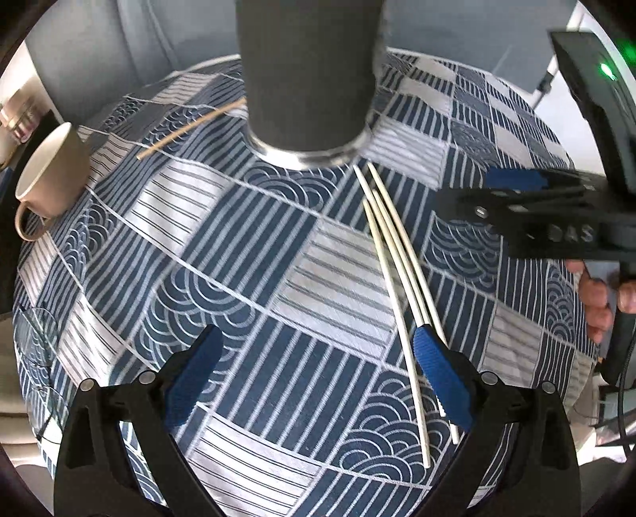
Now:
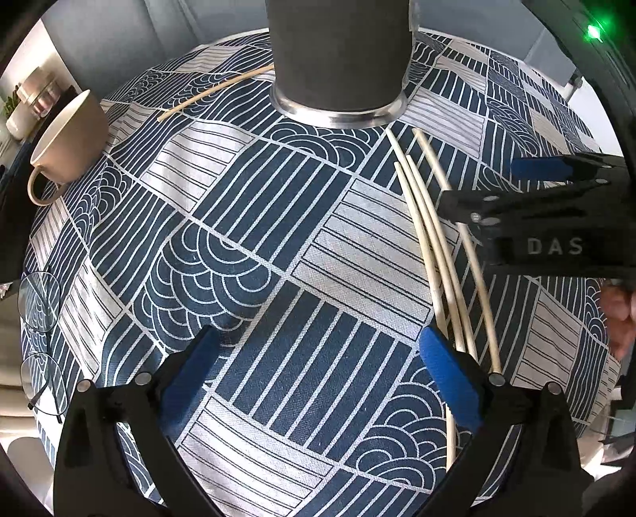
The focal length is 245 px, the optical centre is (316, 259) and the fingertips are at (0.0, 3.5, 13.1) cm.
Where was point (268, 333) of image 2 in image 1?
[255, 360]
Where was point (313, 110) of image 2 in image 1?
[284, 151]
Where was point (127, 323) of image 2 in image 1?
[129, 357]
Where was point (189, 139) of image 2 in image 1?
[169, 180]
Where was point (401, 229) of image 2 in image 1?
[365, 265]
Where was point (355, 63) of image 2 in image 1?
[323, 103]
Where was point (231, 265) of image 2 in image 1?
[218, 303]
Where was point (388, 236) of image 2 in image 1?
[353, 272]
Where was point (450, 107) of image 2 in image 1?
[413, 136]
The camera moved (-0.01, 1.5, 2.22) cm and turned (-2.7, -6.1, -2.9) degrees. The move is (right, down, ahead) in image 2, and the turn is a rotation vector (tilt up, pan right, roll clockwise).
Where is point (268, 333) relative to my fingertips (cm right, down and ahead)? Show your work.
Same point in image 1: (255, 360)
Lens distortion: too large to triangulate
Depth ≈ 11.6 cm
Right of the camera ≈ -2.4 cm
Down from the camera ≈ 3.7 cm
Offset = (right, down, depth) - fingertips = (-2.4, 3.7, 11.6) - (0.0, 3.5, 13.1) = (-2.4, 0.2, -1.5) cm
Between the fingers? maybe
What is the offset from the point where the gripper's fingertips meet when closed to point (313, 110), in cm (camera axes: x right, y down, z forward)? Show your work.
Same point in image 1: (284, 151)
Lens distortion: too large to triangulate
Depth ≈ 15.6 cm
Right of the camera ≈ -0.2 cm
Down from the camera ≈ -10.9 cm
Offset = (right, down, depth) - fingertips = (-0.2, -10.9, 15.6) - (0.0, 3.5, 13.1) = (-0.2, -14.4, 2.5) cm
Between the fingers? no
